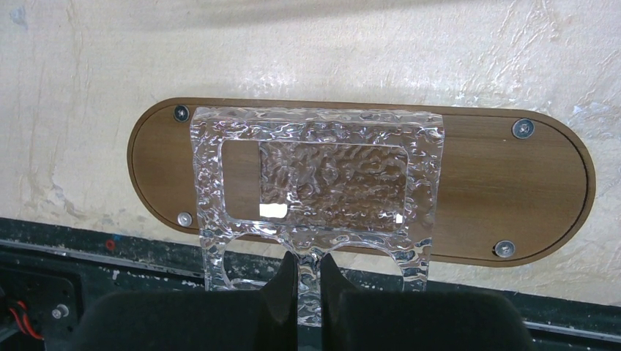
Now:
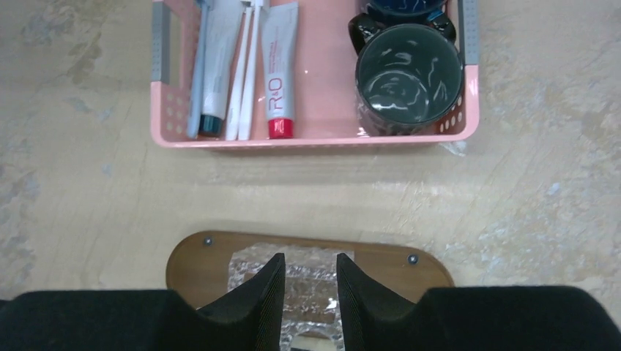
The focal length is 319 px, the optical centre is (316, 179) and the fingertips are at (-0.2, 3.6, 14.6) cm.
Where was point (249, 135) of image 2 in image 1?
out of view
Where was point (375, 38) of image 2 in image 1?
out of view
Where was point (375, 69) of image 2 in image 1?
out of view
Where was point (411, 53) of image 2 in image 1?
out of view
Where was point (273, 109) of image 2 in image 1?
out of view
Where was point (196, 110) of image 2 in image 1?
out of view
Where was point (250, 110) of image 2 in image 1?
out of view
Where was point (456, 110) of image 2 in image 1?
out of view
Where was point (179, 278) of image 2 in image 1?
[147, 171]
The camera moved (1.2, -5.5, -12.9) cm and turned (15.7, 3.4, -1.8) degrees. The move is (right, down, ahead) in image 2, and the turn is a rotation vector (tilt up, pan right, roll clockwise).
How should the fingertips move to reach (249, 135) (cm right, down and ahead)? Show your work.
Same point in image 1: out of view, so can't triangulate
Estimated depth ≈ 36.7 cm
Right of the camera = (x - centre x) · depth / focal length = (249 - 316) · 36.7 / 319 = -7.7 cm
Down from the camera = (y - centre y) · depth / focal length = (135 - 179) · 36.7 / 319 = -5.1 cm
From the fingertips = (right, down, depth) - fingertips = (-7.7, -5.1, 36.7) - (-0.2, 3.6, 14.6) = (-7.5, -8.7, 22.1) cm
Between the fingers? no
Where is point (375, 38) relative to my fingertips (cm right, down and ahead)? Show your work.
Same point in image 1: out of view, so can't triangulate
Estimated depth ≈ 27.2 cm
Right of the camera = (x - centre x) · depth / focal length = (375 - 316) · 27.2 / 319 = 5.0 cm
Down from the camera = (y - centre y) · depth / focal length = (38 - 179) · 27.2 / 319 = -12.0 cm
From the fingertips = (right, down, depth) - fingertips = (5.0, -12.0, 27.2) - (-0.2, 3.6, 14.6) = (5.2, -15.6, 12.6) cm
Between the fingers? no
